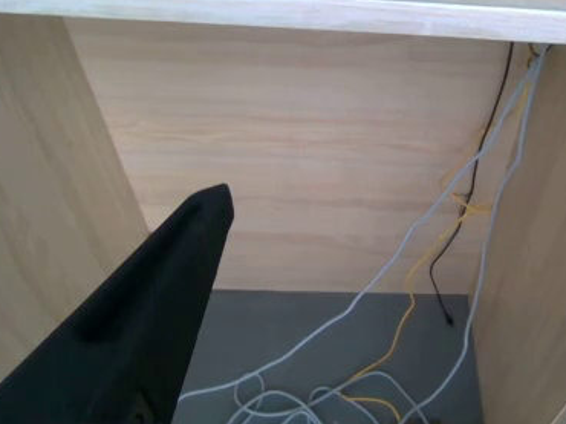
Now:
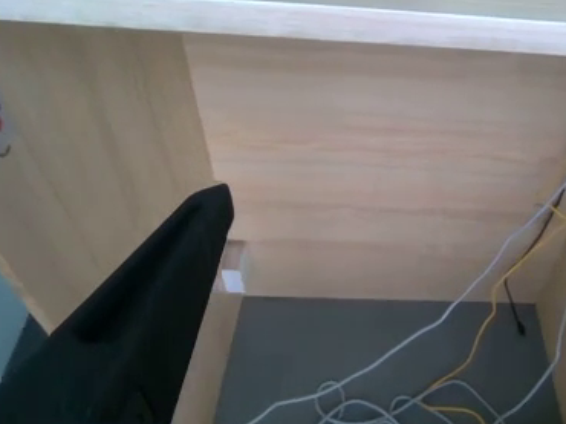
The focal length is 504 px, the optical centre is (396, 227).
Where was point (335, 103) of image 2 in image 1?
[228, 92]
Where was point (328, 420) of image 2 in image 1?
[244, 410]
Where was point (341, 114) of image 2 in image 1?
[236, 103]
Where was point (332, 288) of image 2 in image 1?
[261, 280]
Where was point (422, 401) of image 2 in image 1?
[342, 392]
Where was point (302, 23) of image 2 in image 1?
out of view
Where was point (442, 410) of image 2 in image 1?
[360, 401]
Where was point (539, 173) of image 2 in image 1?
[446, 162]
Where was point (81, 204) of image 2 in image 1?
out of view
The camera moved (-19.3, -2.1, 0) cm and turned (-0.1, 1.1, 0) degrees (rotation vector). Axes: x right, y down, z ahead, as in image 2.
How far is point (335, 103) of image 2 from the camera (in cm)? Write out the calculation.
In image 1: (228, 92)
Lens distortion: small
Corrected for the turn = (228, 92) rotated by (0.1, -1.1, 0) degrees = (217, 90)
Shift in x = 217 - 335 = -118 px
Pixels from centre = 217 - 396 = -179 px
Depth = (focal length × move right - pixels from centre × move ahead) / shift = (504 × (-19.3) - (-179) × 0) / (-118) = (-9727.2 - 0) / (-118) = -9727.2 / (-118) = 82.4 cm
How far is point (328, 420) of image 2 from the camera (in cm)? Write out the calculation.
In image 1: (244, 410)
Lens distortion: small
Corrected for the turn = (244, 410) rotated by (0.1, -1.1, 0) degrees = (233, 410)
Shift in x = 233 - 328 = -95 px
Pixels from centre = 233 - 396 = -163 px
Depth = (focal length × move right - pixels from centre × move ahead) / shift = (504 × (-19.3) - (-163) × 0) / (-95) = (-9727.2 - 0) / (-95) = -9727.2 / (-95) = 102.4 cm
